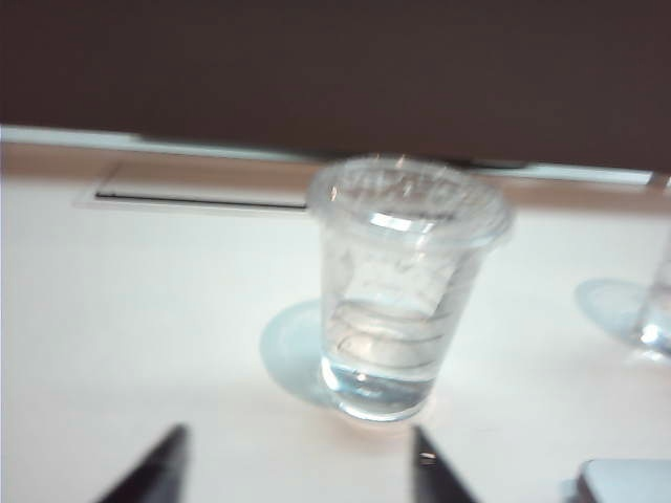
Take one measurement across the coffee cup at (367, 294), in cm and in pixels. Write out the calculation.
Actual size ≈ 14.0 cm
Opposite edges: (323, 382), (433, 163)
Size in the image = √((433 − 323)² + (382 − 163)²) = 245 px
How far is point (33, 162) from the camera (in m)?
0.526
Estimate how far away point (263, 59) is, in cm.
53.1
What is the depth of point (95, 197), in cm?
46.7
